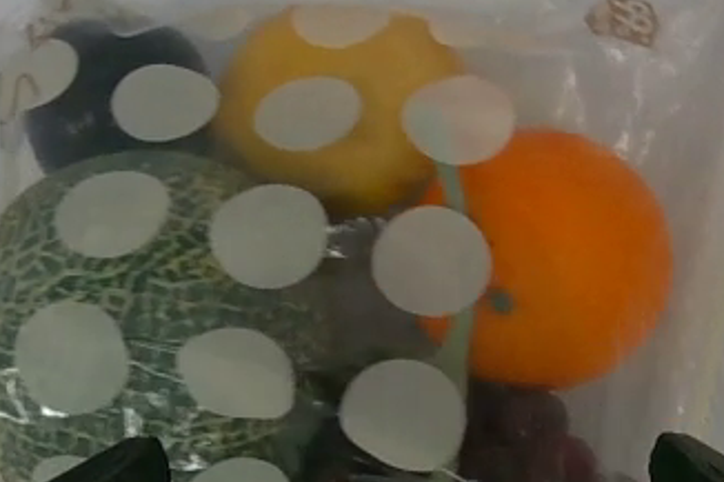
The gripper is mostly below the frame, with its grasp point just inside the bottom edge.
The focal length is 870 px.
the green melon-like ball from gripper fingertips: 4 in.
